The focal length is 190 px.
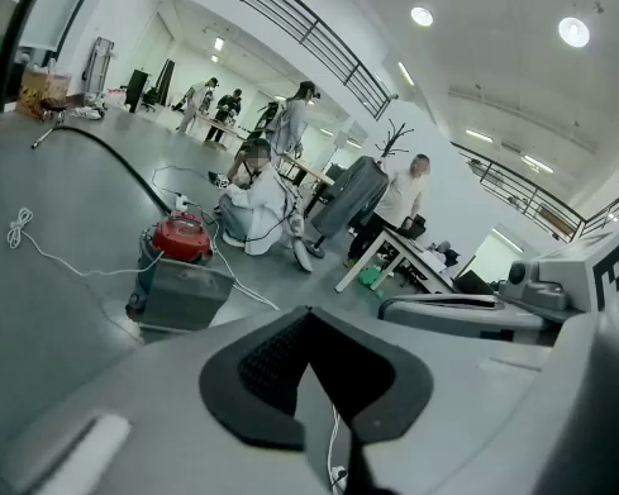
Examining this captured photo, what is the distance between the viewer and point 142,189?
1241 millimetres

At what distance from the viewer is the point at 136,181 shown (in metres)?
1.25

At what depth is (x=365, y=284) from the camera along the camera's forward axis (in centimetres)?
237.8

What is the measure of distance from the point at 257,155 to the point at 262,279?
0.91 metres

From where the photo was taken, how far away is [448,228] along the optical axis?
357.5cm

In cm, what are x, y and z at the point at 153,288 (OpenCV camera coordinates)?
(-51.8, 15.3, 54.0)

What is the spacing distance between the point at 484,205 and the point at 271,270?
441.3 centimetres

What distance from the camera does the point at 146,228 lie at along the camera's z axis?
1.03m

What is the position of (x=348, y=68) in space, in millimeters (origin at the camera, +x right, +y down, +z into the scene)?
(1055, -4566, 3597)

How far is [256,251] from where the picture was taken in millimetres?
1478

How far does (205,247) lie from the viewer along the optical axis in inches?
27.87

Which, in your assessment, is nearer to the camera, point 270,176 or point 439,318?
point 439,318

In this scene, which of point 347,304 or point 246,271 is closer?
point 246,271

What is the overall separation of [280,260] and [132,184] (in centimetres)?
147.3

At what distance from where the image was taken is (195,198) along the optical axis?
1655mm

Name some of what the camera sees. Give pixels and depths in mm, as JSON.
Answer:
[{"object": "vacuum", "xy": [181, 236], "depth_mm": 634}]

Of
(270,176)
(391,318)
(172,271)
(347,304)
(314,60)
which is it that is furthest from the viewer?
(314,60)

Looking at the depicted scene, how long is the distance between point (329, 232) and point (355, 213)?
35.0cm
